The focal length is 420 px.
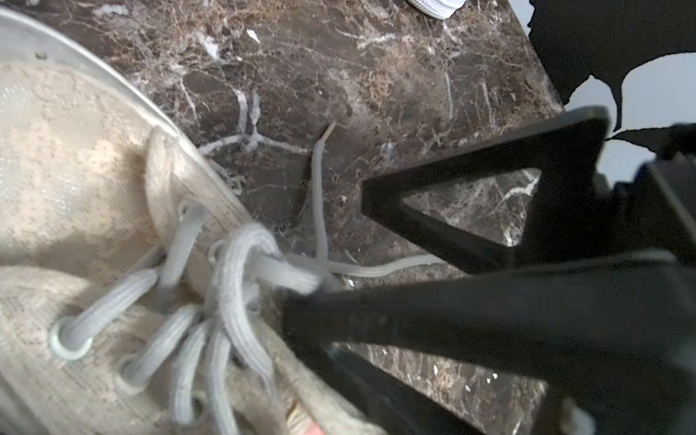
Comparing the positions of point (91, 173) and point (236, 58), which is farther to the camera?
point (236, 58)

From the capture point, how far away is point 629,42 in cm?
52.3

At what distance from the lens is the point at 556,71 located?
22.20 inches

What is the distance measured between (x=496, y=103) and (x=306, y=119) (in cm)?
22.1

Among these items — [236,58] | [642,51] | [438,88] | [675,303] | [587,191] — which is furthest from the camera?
[642,51]

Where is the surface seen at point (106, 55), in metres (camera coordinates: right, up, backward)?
(-0.102, 0.064, -0.169)

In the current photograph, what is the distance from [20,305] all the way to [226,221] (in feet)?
0.199

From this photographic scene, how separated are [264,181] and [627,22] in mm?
486

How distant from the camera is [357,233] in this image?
0.764 feet

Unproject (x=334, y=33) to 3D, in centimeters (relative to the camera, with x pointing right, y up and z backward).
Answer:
(-1.2, 10.7, -27.9)

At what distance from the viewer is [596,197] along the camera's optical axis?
0.149m

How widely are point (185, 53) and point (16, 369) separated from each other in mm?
159

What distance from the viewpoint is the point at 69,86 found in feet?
0.354

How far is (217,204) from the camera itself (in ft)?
0.421

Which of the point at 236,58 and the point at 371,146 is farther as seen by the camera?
the point at 371,146

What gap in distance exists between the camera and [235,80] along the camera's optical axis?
0.212m

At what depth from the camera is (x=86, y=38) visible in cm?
16.5

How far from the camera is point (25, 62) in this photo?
100 mm

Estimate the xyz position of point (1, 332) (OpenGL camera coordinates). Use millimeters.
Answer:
(-73, -22, -76)

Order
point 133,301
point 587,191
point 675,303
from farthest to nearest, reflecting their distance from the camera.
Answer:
point 587,191 > point 133,301 > point 675,303

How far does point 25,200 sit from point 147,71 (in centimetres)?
10.0

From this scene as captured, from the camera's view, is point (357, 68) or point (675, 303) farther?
point (357, 68)

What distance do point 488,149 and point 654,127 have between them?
483 mm
